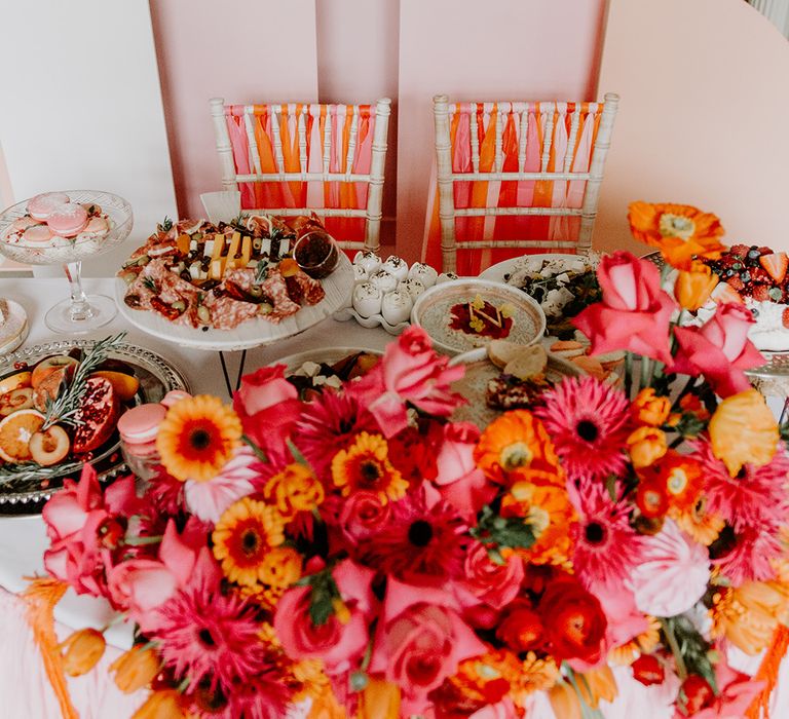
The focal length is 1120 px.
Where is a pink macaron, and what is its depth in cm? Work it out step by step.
Position in the image: (141, 423)
Edges: (121, 439), (163, 407)
Apparent size = √((163 − 121)² + (439 − 407)²) = 53 px
Real size ≈ 5.5 cm
Distance from the camera = focal length × real size ÷ apparent size = 1120 × 5.5 ÷ 53 = 116.2 cm
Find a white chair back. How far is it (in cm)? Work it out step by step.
Position in the image: (520, 174)
Edges: (440, 198), (610, 137)
Apparent size = √((610 − 440)² + (198 − 137)²) = 181 px
Real size ≈ 31.9 cm
Distance from the camera = focal length × real size ÷ apparent size = 1120 × 31.9 ÷ 181 = 197.4 cm
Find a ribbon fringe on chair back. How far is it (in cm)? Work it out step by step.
Position in the image: (515, 180)
Edges: (422, 250), (617, 102)
Apparent size = √((617 − 422)² + (250 − 102)²) = 245 px
Real size ≈ 43.6 cm
Distance from the camera = focal length × real size ÷ apparent size = 1120 × 43.6 ÷ 245 = 199.3 cm
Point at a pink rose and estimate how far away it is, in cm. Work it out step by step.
Position in the image: (420, 642)
Edges: (417, 713), (422, 587)
Apparent size = √((422 − 417)² + (713 − 587)²) = 126 px
Real size ≈ 9.9 cm
Distance from the camera = focal length × real size ÷ apparent size = 1120 × 9.9 ÷ 126 = 88.0 cm
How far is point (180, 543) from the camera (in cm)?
93.1
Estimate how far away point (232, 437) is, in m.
0.924
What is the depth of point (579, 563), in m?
0.940
